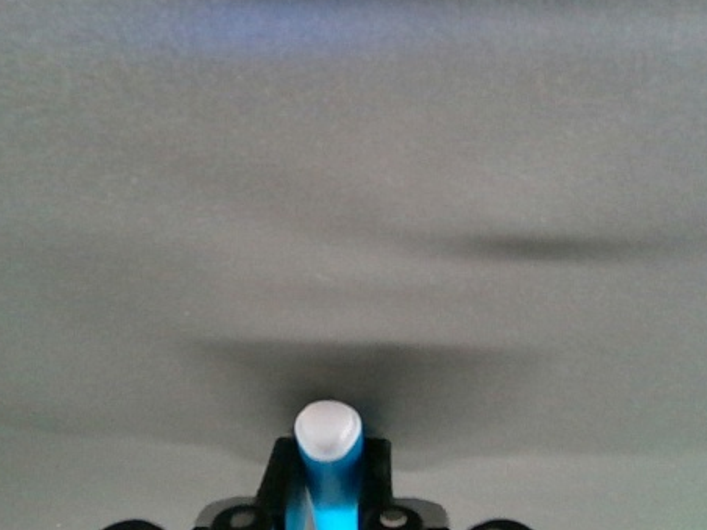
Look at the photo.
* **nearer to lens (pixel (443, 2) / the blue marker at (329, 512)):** Pixel (443, 2)
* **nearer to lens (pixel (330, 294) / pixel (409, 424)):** Pixel (330, 294)
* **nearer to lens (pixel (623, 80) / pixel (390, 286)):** Pixel (623, 80)
